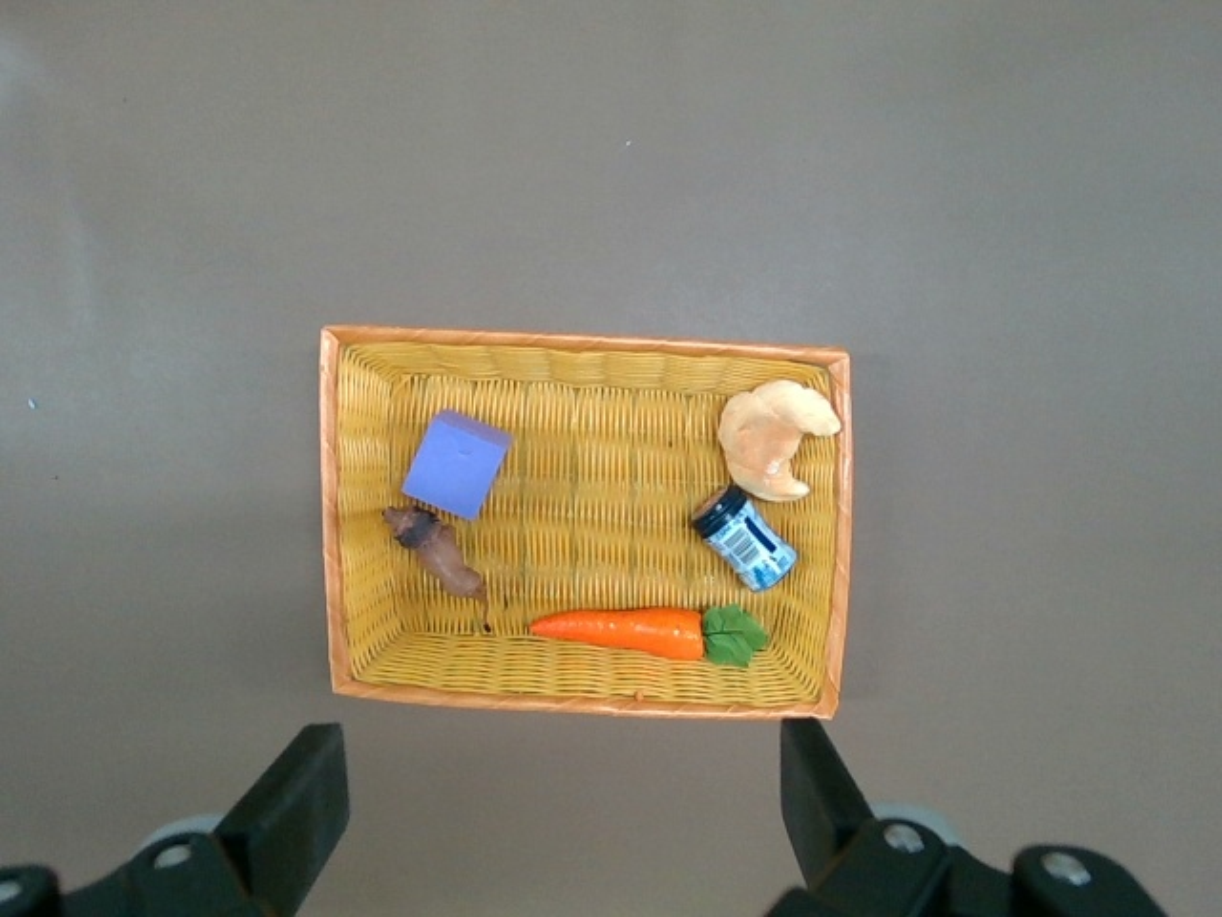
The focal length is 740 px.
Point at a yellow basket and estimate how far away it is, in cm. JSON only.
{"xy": [613, 459], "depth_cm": 60.0}
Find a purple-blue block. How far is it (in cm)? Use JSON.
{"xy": [461, 457], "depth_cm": 54.2}
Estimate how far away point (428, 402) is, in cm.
59.3
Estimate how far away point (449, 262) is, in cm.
59.4
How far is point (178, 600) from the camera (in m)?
0.62
